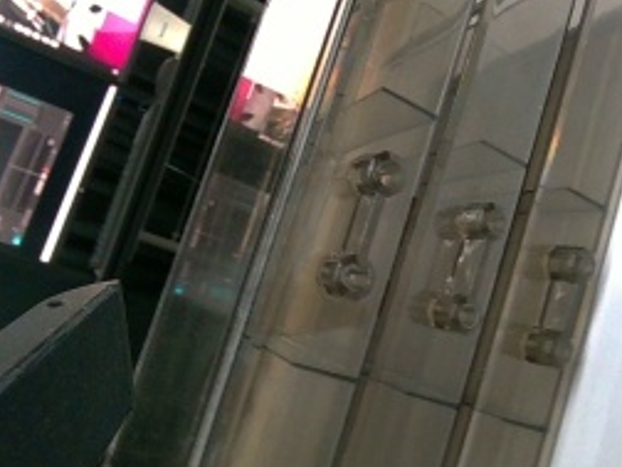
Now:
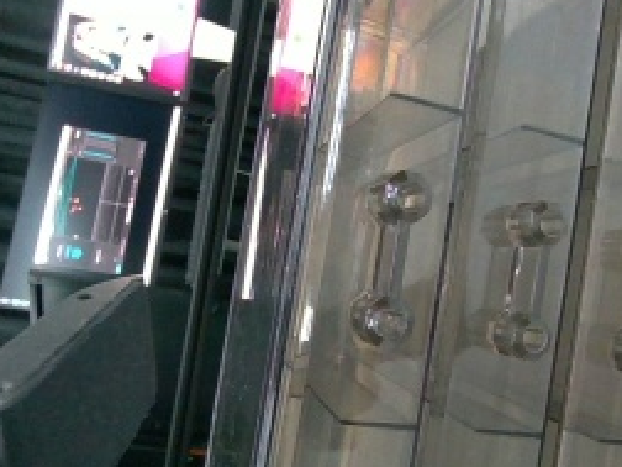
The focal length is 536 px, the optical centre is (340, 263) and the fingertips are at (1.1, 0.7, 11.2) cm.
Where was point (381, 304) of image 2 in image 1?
[351, 260]
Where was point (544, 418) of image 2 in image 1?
[462, 393]
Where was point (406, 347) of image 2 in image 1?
[363, 304]
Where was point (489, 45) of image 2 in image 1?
[465, 70]
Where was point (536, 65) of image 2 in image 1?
[499, 96]
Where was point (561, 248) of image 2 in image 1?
[499, 247]
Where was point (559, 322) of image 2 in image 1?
[487, 311]
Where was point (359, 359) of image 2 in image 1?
[318, 312]
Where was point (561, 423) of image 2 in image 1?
[473, 404]
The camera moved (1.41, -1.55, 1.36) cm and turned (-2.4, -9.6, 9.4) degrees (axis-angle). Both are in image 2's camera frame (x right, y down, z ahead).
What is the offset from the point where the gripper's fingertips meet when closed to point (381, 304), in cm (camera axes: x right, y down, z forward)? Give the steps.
Match in image 1: (351, 260)
Lens distortion: small
Without the rotation = (351, 260) rotated by (2.4, 9.6, -9.4) degrees = (439, 228)
Disparity in y = 228 − 304 = -76 px
Pixels from centre = 228 − 263 = -35 px
Depth = (focal length × move down − pixels from centre × move ahead) / disparity = (536 × (-1.55) − (-35) × 1.36) / (-76) = (-830.8 − (-47.6)) / (-76) = -783.2 / (-76) = 10.3 cm
Right of the camera = (x − centre x) × depth / focal length = (381 − 340) × 10.3 / 536 = 0.8 cm
Down from the camera = (y − centre y) × depth / focal length = (304 − 263) × 10.3 / 536 = 0.8 cm
From the fingertips = (right, down, depth) − fingertips = (0.8, 0.8, 10.3) − (1.1, 0.7, 11.2) = (-0.3, 0.1, -0.9) cm
Between the fingers? yes
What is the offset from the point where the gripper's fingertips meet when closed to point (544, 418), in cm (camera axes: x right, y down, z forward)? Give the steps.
Match in image 1: (462, 393)
Lens distortion: small
Without the rotation = (462, 393) rotated by (2.4, 9.6, -9.4) degrees = (578, 346)
Disparity in y = 346 − 418 = -72 px
Pixels from centre = 346 − 263 = 83 px
Depth = (focal length × move down − pixels from centre × move ahead) / disparity = (536 × (-1.55) − 83 × 1.36) / (-72) = (-830.8 − 112.88) / (-72) = -943.68 / (-72) = 13.1 cm
Right of the camera = (x − centre x) × depth / focal length = (544 − 340) × 13.1 / 536 = 5.0 cm
Down from the camera = (y − centre y) × depth / focal length = (418 − 263) × 13.1 / 536 = 3.8 cm
From the fingertips = (right, down, depth) − fingertips = (5.0, 3.8, 13.1) − (1.1, 0.7, 11.2) = (3.9, 3.1, 1.9) cm
Between the fingers? no
